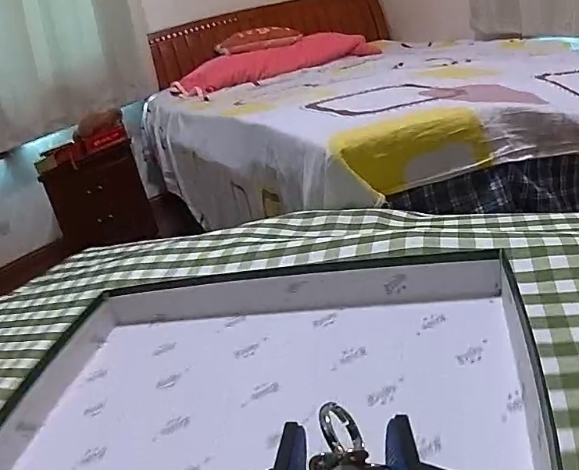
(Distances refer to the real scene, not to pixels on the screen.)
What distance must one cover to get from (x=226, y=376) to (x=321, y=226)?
0.813 feet

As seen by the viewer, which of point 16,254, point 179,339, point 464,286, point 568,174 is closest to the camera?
point 464,286

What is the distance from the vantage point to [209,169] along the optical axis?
1.130m

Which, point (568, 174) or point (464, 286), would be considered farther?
point (568, 174)

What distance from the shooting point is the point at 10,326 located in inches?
19.12

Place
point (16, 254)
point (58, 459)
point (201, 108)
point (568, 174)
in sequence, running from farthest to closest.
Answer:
point (16, 254) → point (201, 108) → point (568, 174) → point (58, 459)

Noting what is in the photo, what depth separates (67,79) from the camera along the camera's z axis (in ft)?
7.110

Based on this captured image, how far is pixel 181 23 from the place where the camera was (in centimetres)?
238.8

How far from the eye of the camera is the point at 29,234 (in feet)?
7.716

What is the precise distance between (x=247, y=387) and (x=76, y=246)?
6.868ft

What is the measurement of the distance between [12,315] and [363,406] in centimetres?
46.7

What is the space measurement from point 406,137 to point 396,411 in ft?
1.320

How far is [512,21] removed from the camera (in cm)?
173.6

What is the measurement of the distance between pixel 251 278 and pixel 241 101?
1034 millimetres

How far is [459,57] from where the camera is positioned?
54.26 inches

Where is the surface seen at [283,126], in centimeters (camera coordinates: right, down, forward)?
(-1.1, -15.8, 68.8)

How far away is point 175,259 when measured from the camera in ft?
1.650

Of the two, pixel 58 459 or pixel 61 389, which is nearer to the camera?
pixel 58 459

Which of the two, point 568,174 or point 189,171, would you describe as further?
point 189,171

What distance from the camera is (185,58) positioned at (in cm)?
238.8

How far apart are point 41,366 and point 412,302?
0.913 ft

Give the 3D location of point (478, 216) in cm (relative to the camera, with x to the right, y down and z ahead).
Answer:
(20.1, -2.4, 48.8)

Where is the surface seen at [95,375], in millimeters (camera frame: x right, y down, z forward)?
(-154, 104, 343)
